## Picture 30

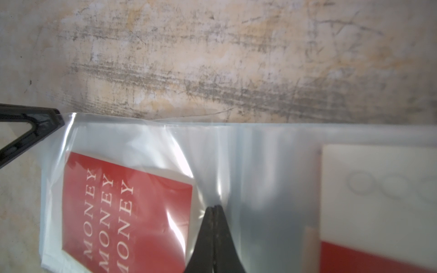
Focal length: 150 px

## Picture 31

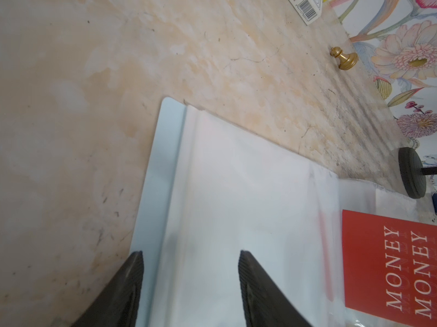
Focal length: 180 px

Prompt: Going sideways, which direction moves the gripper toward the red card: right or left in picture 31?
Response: Right.

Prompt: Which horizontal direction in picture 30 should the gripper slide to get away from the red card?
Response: Right.

